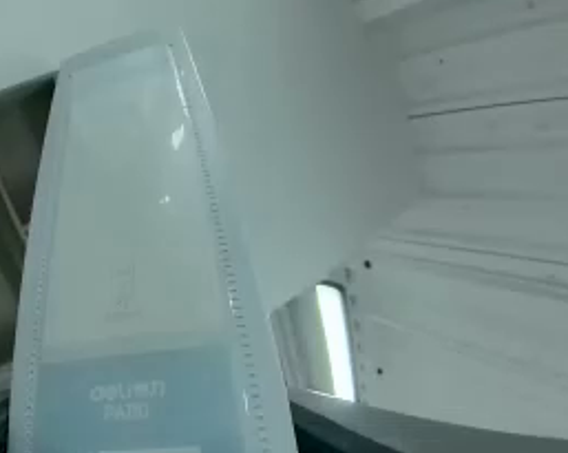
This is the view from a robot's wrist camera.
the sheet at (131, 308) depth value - 8.6 cm
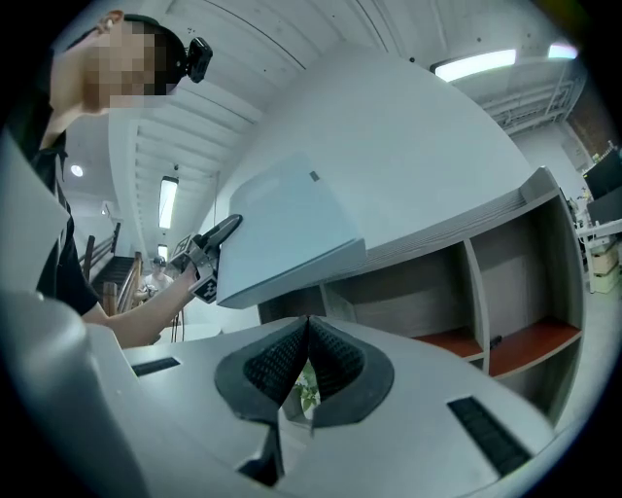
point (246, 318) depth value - 83.6 cm
